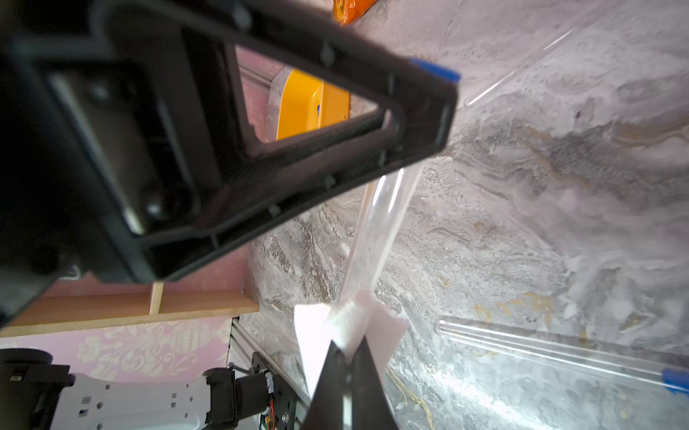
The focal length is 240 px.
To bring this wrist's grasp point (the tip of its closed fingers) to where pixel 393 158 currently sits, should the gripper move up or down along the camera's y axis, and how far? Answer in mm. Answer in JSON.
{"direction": "up", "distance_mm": 63}

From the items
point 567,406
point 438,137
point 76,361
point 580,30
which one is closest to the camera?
point 438,137

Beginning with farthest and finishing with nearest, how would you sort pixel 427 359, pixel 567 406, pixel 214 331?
pixel 214 331 > pixel 427 359 > pixel 567 406

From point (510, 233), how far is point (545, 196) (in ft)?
0.12

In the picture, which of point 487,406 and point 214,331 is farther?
point 214,331

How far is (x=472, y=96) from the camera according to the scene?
253 millimetres

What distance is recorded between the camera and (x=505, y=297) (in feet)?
0.67

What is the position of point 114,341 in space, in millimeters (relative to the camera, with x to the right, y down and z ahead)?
(-554, 294, 581)

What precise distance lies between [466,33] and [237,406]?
0.62 metres

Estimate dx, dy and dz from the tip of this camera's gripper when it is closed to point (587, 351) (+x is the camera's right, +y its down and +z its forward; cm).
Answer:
(16.3, 3.8, 6.7)

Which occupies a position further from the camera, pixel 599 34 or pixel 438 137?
pixel 599 34

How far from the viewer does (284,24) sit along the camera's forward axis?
4.2cm

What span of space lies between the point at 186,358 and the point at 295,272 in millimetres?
468

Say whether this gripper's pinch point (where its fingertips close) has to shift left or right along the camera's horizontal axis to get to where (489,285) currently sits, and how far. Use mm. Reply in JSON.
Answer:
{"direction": "right", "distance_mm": 129}

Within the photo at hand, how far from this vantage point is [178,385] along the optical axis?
1.198 ft

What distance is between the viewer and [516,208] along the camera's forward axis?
0.683 feet

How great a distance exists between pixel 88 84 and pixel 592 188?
0.26m

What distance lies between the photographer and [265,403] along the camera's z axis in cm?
45.4

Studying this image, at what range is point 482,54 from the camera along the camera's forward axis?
0.827 ft

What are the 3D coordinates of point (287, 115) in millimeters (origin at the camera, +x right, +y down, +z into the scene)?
(-118, -182, 497)

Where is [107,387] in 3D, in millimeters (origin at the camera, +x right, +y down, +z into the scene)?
(-283, 198, 288)

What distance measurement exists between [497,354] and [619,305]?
0.09m

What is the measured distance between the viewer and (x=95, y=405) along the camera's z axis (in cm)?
26.8

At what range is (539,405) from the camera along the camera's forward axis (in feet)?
0.59

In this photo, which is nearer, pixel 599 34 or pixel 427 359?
pixel 599 34

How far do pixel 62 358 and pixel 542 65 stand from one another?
3.107 ft

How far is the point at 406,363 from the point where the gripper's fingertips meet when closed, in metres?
0.21
